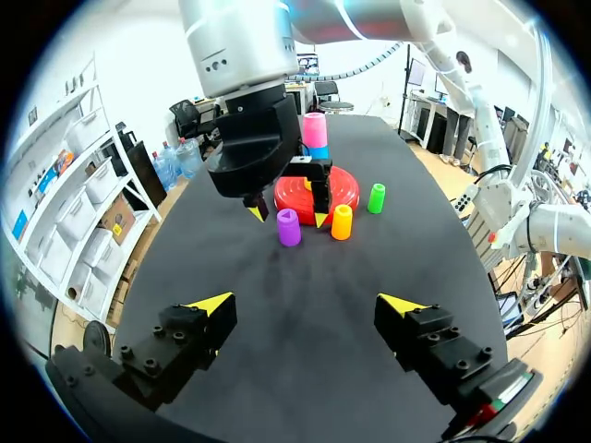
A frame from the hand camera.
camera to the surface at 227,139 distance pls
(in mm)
170

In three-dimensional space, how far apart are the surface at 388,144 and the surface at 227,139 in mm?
565

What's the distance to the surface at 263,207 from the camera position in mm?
298

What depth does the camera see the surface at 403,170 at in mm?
458

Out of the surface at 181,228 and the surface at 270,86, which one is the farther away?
surface at 181,228

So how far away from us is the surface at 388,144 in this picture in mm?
568

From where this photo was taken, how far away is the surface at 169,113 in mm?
1833

